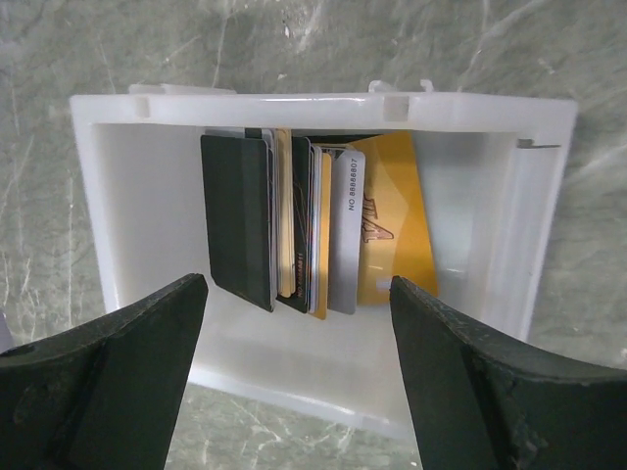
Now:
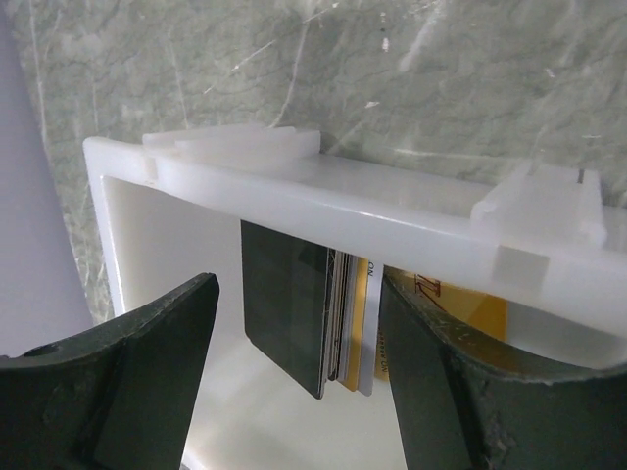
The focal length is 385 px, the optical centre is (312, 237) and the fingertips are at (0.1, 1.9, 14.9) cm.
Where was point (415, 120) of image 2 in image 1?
[315, 84]
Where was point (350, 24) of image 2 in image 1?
[259, 19]
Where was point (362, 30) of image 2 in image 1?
[269, 23]
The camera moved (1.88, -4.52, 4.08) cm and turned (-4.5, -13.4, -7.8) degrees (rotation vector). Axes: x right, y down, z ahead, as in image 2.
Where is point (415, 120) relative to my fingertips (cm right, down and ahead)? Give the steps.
In image 1: (315, 84)
Lens distortion: small
Corrected for the turn = (315, 84) rotated by (4.5, 13.4, 7.8) degrees = (433, 50)
Parallax in y = 50 − 120 = -70 px
Pixels from centre = 50 − 237 = -187 px
Depth = (focal length × move down − pixels from centre × move ahead) / parallax = (385 × (-4.52) − (-187) × 4.08) / (-70) = (-1740.2 − (-762.96)) / (-70) = -977.24 / (-70) = 14.0 cm
Right of the camera = (x − centre x) × depth / focal length = (415 − 312) × 14.0 / 385 = 3.7 cm
Down from the camera = (y − centre y) × depth / focal length = (120 − 237) × 14.0 / 385 = -4.3 cm
From the fingertips = (right, down, depth) − fingertips = (3.7, -4.3, 14.0) − (0.1, 1.9, 14.9) = (3.6, -6.2, -0.9) cm
Is that point where the fingertips would close? no
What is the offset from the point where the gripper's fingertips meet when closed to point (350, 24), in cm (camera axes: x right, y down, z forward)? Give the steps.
In image 1: (259, 19)
Lens distortion: small
Corrected for the turn = (259, 19) rotated by (4.5, 13.4, 7.8) degrees = (383, -23)
Parallax in y = -23 − 24 = -47 px
Pixels from centre = -23 − 237 = -260 px
Depth = (focal length × move down − pixels from centre × move ahead) / parallax = (385 × (-4.52) − (-260) × 4.08) / (-47) = (-1740.2 − (-1060.8)) / (-47) = -679.4 / (-47) = 14.5 cm
Right of the camera = (x − centre x) × depth / focal length = (350 − 312) × 14.5 / 385 = 1.4 cm
Down from the camera = (y − centre y) × depth / focal length = (24 − 237) × 14.5 / 385 = -8.0 cm
From the fingertips = (right, down, depth) − fingertips = (1.4, -8.0, 14.5) − (0.1, 1.9, 14.9) = (1.3, -9.9, -0.4) cm
Is that point where the fingertips would close? no
